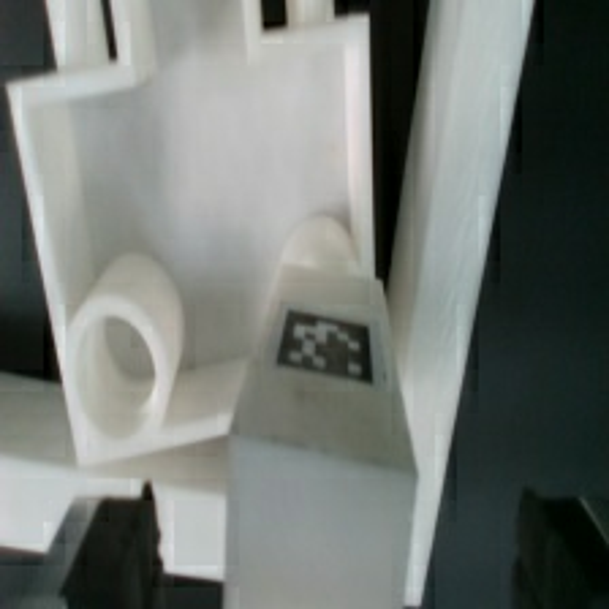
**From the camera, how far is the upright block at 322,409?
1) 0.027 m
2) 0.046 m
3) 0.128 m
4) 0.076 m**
4

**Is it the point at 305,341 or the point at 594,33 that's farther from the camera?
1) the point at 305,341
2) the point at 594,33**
2

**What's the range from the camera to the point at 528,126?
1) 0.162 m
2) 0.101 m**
1

